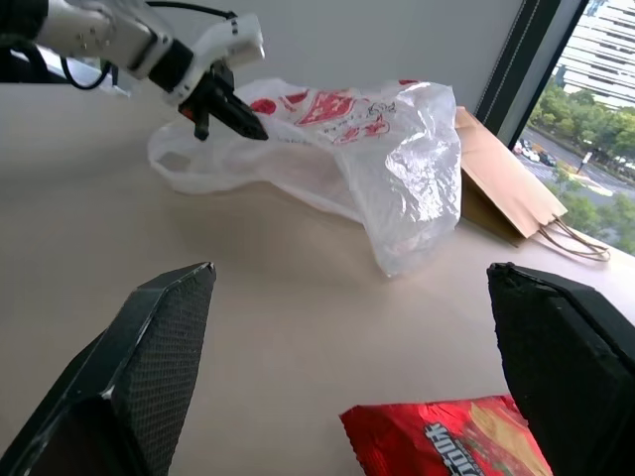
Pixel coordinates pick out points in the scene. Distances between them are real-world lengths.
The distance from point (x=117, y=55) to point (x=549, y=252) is 20.3 inches.
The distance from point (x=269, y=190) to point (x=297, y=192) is 1.3 inches.
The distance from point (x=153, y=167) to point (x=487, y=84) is 29.6 inches.
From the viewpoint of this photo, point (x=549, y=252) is 18.9 inches away.
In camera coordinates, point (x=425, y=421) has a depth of 6.1 inches.
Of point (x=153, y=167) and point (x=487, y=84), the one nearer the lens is point (x=153, y=167).
